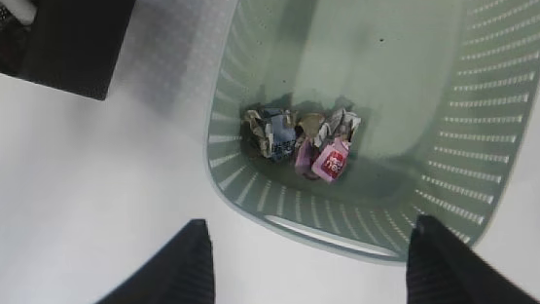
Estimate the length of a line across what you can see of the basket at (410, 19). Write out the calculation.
Physical size ≈ 15.5 cm
Edge pixels: (228, 34), (532, 103)
Apparent size = √((532 − 228)² + (103 − 34)²) = 312 px
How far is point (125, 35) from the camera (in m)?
0.313
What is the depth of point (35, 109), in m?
0.306
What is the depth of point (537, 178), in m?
0.335
